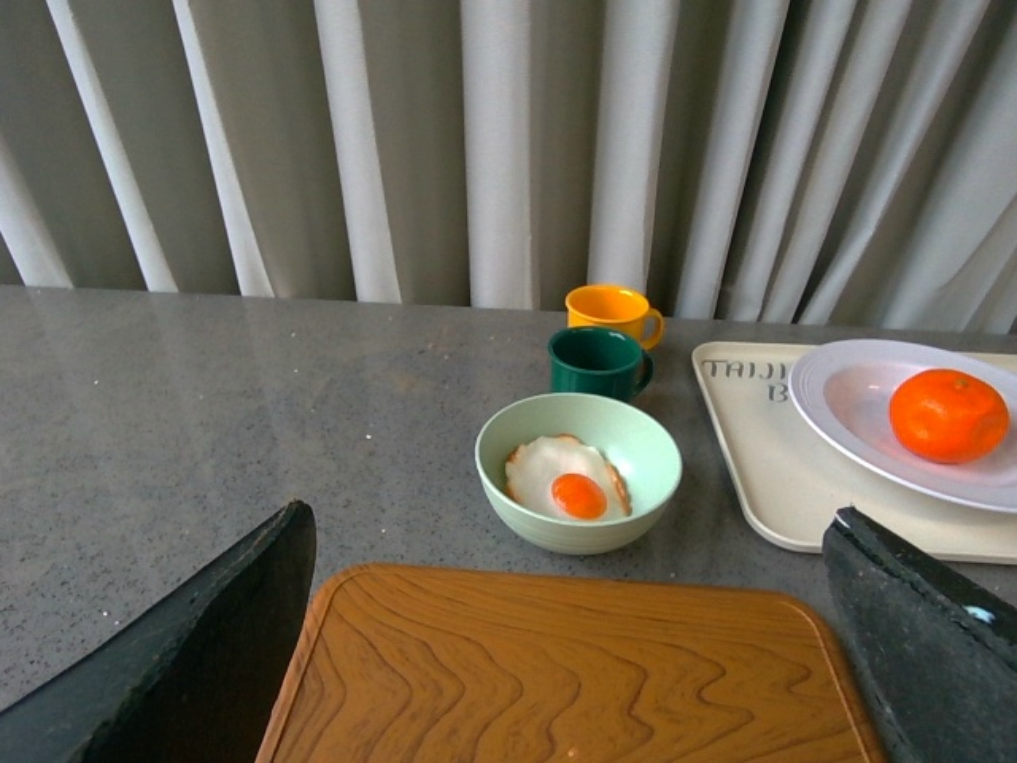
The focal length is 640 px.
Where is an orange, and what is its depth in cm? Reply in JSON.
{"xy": [947, 417], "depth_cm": 44.3}
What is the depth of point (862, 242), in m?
0.627
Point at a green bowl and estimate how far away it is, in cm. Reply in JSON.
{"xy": [609, 425], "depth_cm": 45.2}
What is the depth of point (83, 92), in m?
0.593
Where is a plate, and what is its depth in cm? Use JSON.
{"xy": [842, 382], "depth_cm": 55.7}
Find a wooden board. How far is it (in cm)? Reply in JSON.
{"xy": [421, 663], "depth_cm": 32.2}
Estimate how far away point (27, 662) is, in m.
0.333
